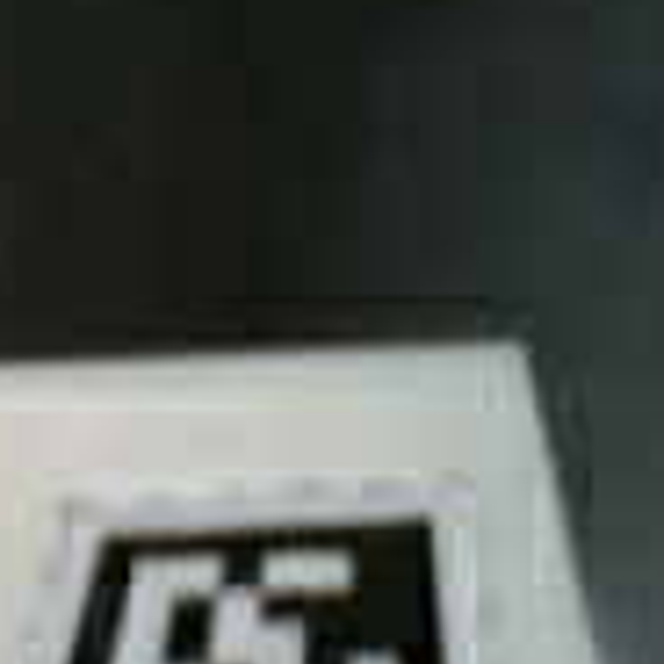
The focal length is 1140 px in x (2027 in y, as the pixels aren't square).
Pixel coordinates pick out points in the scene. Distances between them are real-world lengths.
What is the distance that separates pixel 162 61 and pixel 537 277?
0.045 m

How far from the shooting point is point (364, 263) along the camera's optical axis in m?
0.131

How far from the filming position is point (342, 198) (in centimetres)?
13.0

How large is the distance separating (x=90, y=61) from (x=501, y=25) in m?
0.046

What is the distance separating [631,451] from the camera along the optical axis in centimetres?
13.4

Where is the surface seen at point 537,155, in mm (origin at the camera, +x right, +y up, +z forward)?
(23, 11, 128)

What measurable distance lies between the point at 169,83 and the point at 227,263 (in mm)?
13

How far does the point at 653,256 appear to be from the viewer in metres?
0.129

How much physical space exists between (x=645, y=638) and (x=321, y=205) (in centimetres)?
5.0

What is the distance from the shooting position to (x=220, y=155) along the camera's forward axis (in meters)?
0.130

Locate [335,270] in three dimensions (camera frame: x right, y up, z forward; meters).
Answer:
(0.000, 0.004, 0.132)

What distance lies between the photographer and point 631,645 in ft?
0.455

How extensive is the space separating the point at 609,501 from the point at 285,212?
43mm

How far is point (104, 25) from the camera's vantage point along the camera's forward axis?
0.420ft

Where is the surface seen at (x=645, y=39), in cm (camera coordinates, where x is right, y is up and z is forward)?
(3.4, 1.8, 12.5)

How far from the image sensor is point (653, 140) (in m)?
0.127

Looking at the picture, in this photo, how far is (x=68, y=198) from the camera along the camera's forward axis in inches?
5.20
